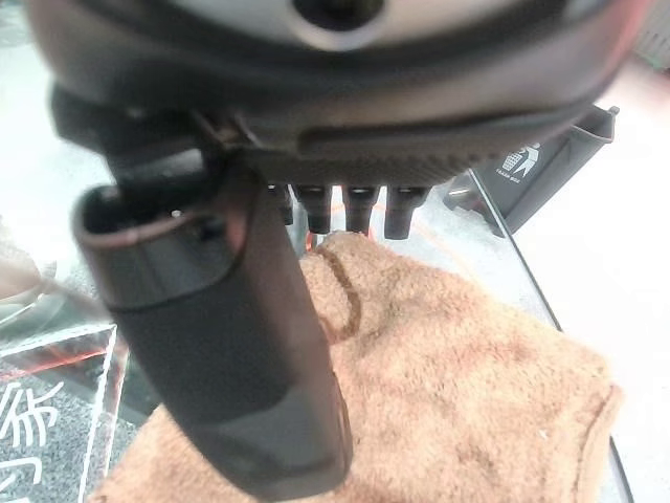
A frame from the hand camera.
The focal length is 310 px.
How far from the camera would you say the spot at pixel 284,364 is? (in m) 0.068
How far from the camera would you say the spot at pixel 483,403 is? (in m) 0.151
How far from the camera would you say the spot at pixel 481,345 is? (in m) 0.163
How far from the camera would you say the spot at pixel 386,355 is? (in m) 0.157
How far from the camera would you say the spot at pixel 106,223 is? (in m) 0.049
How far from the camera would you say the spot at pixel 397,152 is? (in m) 0.062
